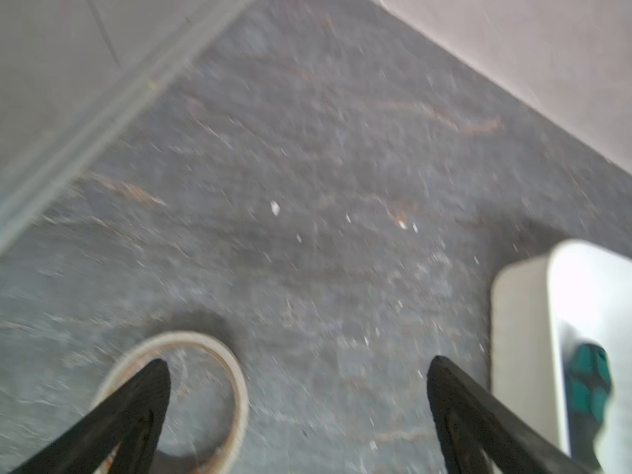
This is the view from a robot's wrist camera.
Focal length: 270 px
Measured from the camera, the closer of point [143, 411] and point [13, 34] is point [143, 411].
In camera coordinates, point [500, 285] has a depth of 0.27 m.
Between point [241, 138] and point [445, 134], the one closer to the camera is point [241, 138].
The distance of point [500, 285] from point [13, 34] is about 0.44 m.
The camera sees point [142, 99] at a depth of 0.24 m.
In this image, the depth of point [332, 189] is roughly 0.26 m.
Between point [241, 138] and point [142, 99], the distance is 0.10 m.
